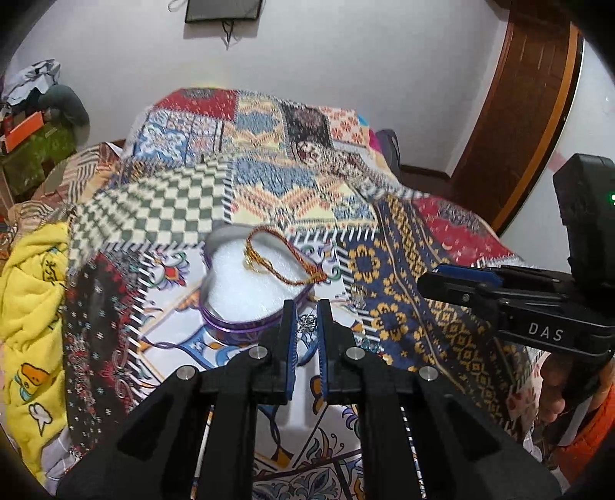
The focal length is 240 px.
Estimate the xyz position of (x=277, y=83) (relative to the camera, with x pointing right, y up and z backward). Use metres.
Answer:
(-0.185, 0.979, -1.147)

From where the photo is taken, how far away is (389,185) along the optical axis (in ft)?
1.79

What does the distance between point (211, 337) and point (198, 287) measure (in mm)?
46

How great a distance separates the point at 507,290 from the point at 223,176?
0.30 m

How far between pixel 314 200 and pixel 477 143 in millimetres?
2103

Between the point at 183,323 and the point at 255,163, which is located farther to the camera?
the point at 255,163

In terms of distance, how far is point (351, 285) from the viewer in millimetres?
237

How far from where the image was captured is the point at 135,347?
0.439 ft

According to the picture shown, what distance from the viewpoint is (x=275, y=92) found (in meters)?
1.19

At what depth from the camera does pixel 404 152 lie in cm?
174.9

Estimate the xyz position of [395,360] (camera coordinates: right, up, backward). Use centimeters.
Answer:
(7.6, -9.8, -18.1)

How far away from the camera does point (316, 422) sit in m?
0.13

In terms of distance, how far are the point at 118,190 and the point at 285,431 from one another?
352 millimetres

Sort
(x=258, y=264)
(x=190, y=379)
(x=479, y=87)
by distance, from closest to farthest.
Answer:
(x=190, y=379) → (x=258, y=264) → (x=479, y=87)

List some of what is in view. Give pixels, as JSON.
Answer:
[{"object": "braided red-and-gold cord bracelet", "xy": [280, 254]}, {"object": "crumpled yellow cartoon-print cloth", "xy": [31, 299]}]

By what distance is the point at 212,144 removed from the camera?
0.50m

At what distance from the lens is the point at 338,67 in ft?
3.73

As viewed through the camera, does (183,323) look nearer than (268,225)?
Yes
